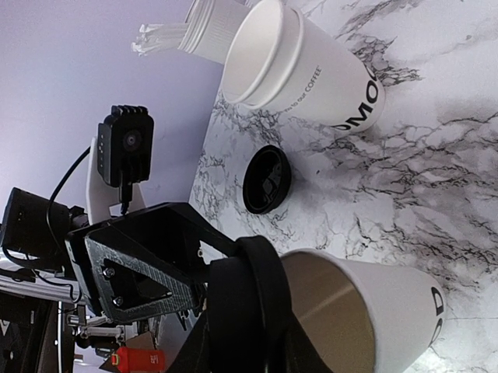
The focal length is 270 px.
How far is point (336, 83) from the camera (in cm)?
17.8
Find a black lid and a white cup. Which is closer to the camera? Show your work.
Black lid: at (267, 180), depth ≈ 35.6 cm
White cup: at (285, 66), depth ≈ 15.5 cm
Compare the depths: 15.5 < 35.6
Answer: white cup
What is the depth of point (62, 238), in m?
0.20
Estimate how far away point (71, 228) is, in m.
0.21
